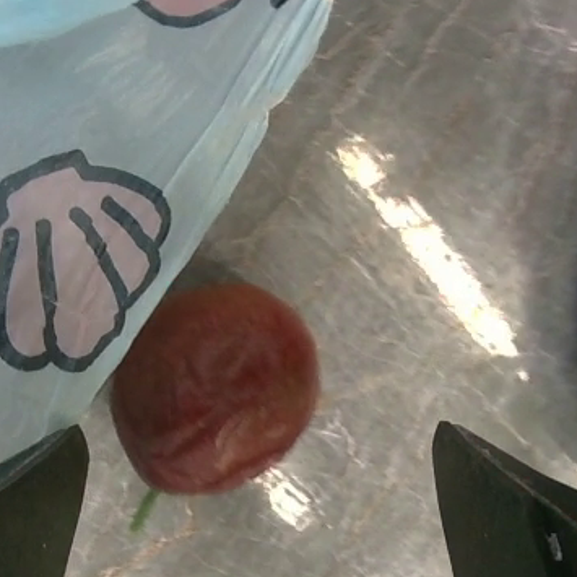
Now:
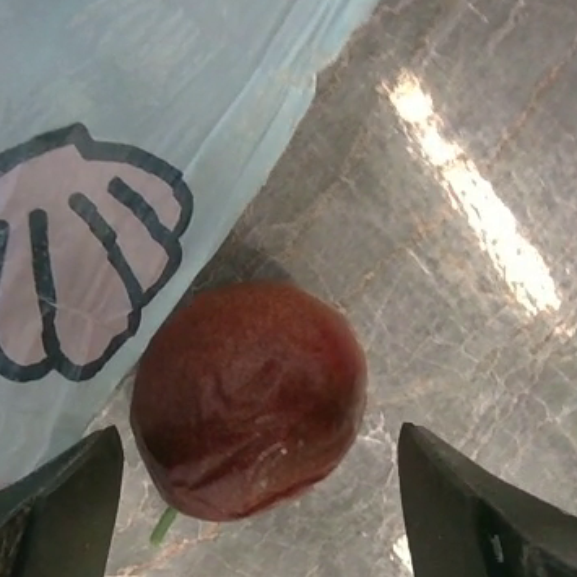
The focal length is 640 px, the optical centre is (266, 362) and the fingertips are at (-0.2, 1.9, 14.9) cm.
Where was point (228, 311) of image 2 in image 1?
[197, 304]
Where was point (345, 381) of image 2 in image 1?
[299, 360]
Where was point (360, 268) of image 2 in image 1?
[309, 276]
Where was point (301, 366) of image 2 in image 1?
[259, 345]
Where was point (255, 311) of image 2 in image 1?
[220, 303]
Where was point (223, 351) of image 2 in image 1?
[193, 335]
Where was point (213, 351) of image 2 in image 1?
[185, 336]
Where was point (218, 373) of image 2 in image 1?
[189, 353]
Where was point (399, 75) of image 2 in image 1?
[332, 110]
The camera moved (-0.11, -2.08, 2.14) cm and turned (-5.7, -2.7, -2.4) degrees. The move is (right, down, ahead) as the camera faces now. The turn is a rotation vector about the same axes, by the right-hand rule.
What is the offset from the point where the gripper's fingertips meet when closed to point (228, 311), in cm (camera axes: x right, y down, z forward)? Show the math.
In image 1: (197, 304)
Lens distortion: small
Corrected for the turn = (197, 304) rotated by (5.7, 2.7, 2.4) degrees = (230, 237)
Shift in y = 237 - 311 = -74 px
Pixels from centre = 237 - 362 = -125 px
Depth = (focal length × move down - pixels from centre × move ahead) / shift = (640 × (-2.08) - (-125) × 2.14) / (-74) = (-1331.2 - (-267.5)) / (-74) = -1063.7 / (-74) = 14.4 cm
Right of the camera = (x - centre x) × depth / focal length = (228 - 266) × 14.4 / 640 = -0.9 cm
Down from the camera = (y - centre y) × depth / focal length = (311 - 362) × 14.4 / 640 = -1.1 cm
From the fingertips = (right, down, depth) - fingertips = (-0.9, -1.1, 14.4) - (-0.2, 1.9, 14.9) = (-0.7, -3.0, -0.5) cm
Between the fingers? no
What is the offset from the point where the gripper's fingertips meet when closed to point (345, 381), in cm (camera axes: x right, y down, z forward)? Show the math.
In image 1: (299, 360)
Lens distortion: small
Corrected for the turn = (299, 360) rotated by (5.7, 2.7, 2.4) degrees = (331, 298)
Shift in y = 298 - 381 = -83 px
Pixels from centre = 298 - 362 = -64 px
Depth = (focal length × move down - pixels from centre × move ahead) / shift = (640 × (-2.08) - (-64) × 2.14) / (-83) = (-1331.2 - (-136.96)) / (-83) = -1194.24 / (-83) = 14.4 cm
Right of the camera = (x - centre x) × depth / focal length = (345 - 266) × 14.4 / 640 = 1.8 cm
Down from the camera = (y - centre y) × depth / focal length = (381 - 362) × 14.4 / 640 = 0.4 cm
From the fingertips = (right, down, depth) - fingertips = (1.8, 0.4, 14.4) - (-0.2, 1.9, 14.9) = (2.0, -1.5, -0.5) cm
Between the fingers? maybe
